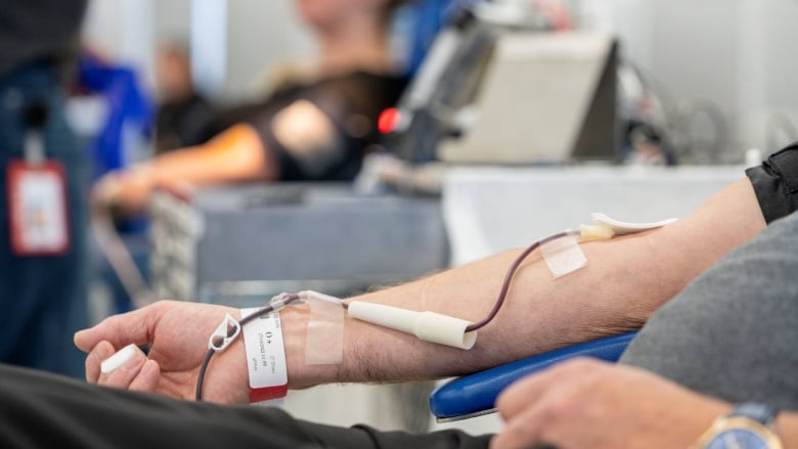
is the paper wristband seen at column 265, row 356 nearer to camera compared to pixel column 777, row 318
No.
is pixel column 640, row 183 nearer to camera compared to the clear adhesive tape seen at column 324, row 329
No.
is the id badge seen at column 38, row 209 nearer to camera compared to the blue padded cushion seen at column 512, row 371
No.
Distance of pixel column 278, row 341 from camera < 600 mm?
No.
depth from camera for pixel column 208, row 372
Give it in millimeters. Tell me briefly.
The scene depth at pixel column 208, row 372 is 1195 mm.
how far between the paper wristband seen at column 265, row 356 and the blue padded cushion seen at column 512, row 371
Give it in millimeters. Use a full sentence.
Between the paper wristband seen at column 265, row 356 and the blue padded cushion seen at column 512, row 371, the distance is 191 mm.
